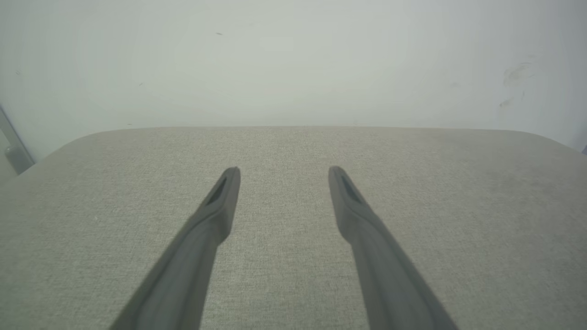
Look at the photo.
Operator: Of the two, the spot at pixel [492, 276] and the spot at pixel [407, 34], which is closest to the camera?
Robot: The spot at pixel [492, 276]
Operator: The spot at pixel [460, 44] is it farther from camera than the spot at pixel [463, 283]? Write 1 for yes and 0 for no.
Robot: 1
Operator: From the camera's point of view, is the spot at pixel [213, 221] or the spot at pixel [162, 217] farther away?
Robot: The spot at pixel [162, 217]
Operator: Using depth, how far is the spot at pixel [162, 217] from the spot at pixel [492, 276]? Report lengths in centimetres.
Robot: 33.6cm
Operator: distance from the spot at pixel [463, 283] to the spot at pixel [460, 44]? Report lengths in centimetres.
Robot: 62.5cm
